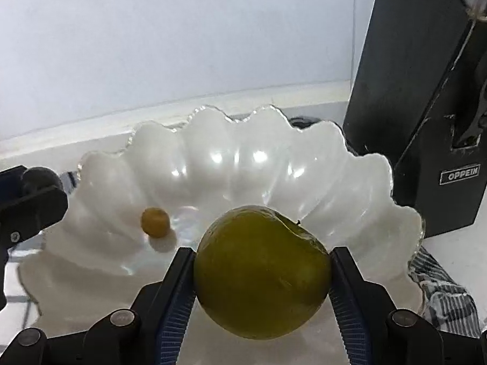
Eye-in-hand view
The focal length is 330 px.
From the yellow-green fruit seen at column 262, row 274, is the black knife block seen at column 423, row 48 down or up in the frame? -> up
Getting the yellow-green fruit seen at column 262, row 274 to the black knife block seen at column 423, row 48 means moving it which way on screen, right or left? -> right
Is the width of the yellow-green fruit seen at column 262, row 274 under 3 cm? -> No.
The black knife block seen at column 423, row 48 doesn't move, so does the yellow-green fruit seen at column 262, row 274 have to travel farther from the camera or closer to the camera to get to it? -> farther
